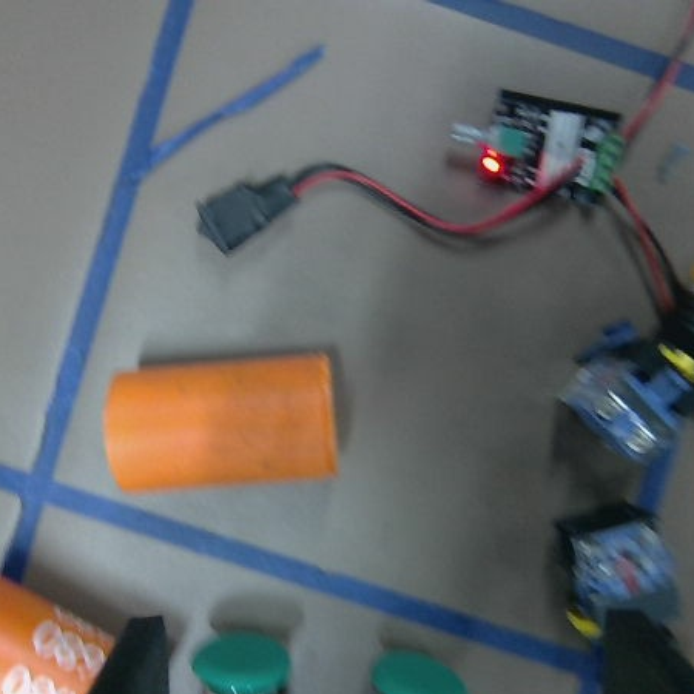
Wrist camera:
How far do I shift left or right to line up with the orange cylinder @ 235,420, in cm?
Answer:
Left by 4 cm
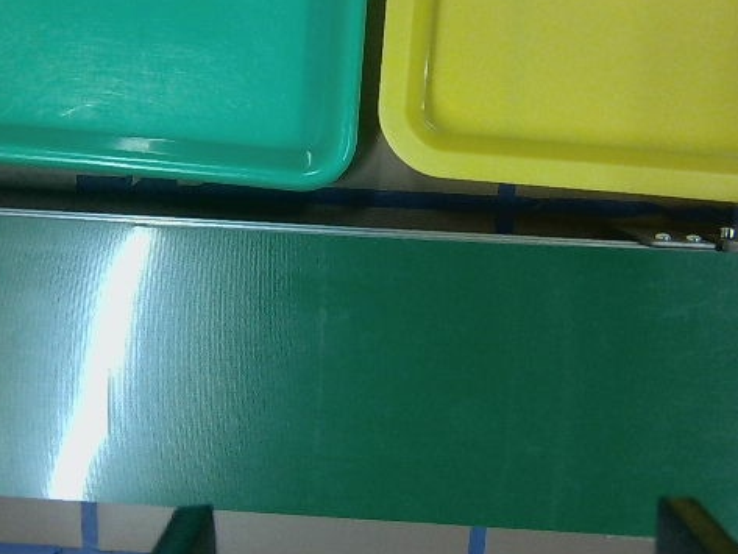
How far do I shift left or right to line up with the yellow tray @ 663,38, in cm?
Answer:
Right by 14 cm
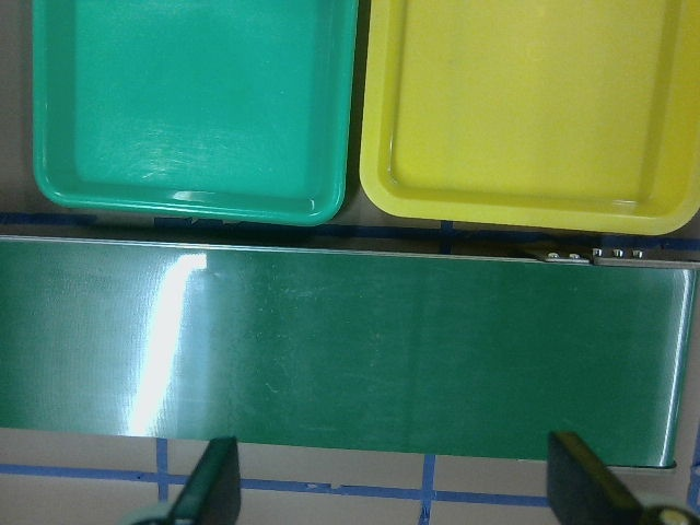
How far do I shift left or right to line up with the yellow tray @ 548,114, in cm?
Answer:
Right by 14 cm
